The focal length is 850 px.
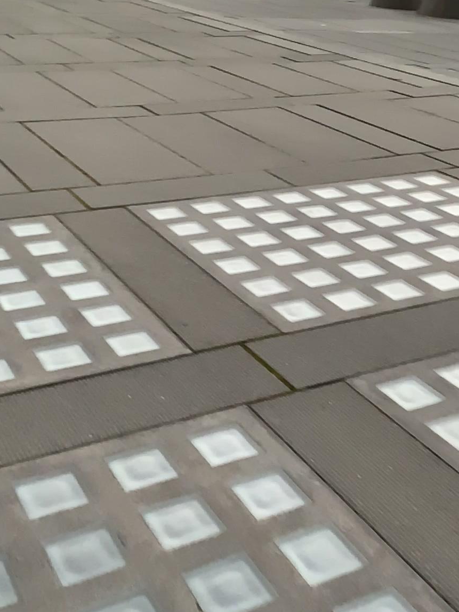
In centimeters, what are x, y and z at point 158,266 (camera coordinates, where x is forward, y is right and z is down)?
(393, -32, -18)

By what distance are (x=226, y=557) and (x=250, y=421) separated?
65 centimetres

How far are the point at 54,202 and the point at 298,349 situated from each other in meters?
2.03

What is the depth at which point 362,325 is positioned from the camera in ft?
11.3

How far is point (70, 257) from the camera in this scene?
3.96 m

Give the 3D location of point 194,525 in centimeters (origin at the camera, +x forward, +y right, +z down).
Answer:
(230, -9, 59)

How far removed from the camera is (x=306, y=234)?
14.5 feet

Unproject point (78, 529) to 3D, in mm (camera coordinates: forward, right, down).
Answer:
(2252, -392, 582)

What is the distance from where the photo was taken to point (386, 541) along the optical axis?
7.38ft

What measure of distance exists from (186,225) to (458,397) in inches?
76.3

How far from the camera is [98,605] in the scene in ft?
6.62

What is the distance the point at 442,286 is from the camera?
12.7ft

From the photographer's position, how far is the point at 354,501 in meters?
2.40

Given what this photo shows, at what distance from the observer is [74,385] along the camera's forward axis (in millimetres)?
2944

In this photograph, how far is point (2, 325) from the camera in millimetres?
3321
